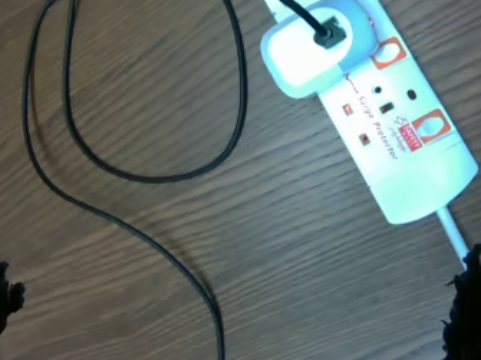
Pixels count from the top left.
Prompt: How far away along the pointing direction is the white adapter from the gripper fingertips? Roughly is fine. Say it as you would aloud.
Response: twenty-two centimetres

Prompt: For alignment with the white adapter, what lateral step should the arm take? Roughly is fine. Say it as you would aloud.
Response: right: eight centimetres

